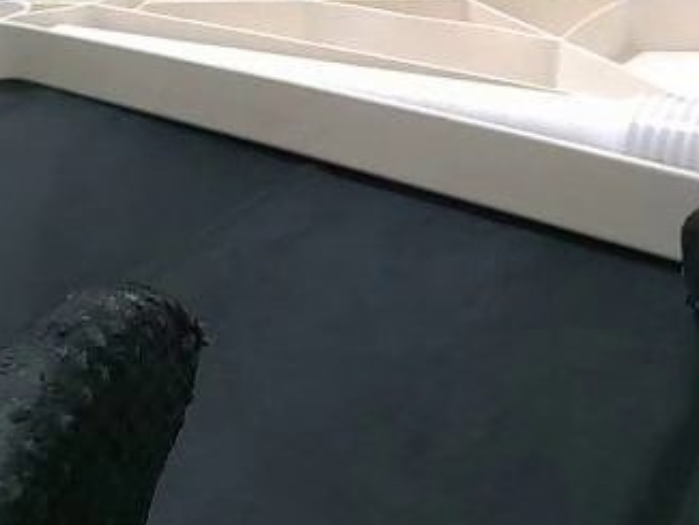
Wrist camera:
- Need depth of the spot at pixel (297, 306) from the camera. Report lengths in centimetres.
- ~27.5 cm
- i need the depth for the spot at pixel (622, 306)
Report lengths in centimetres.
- ~26.3 cm
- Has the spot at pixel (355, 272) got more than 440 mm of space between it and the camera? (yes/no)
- no
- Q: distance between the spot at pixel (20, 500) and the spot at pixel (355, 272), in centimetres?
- ~22.5 cm
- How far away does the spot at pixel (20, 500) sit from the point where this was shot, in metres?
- ~0.067 m
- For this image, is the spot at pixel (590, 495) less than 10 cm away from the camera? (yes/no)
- no
